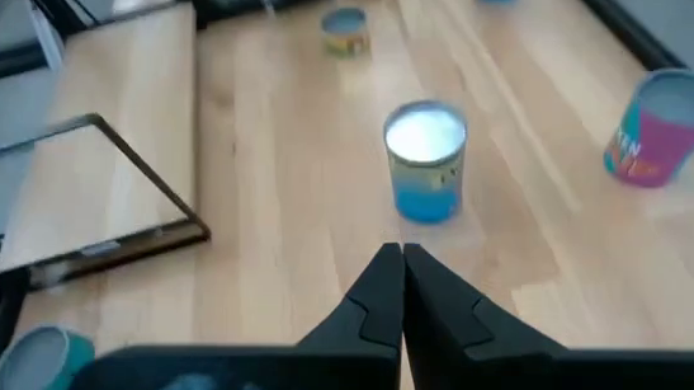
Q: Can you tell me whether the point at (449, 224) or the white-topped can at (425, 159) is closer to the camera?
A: white-topped can at (425, 159)
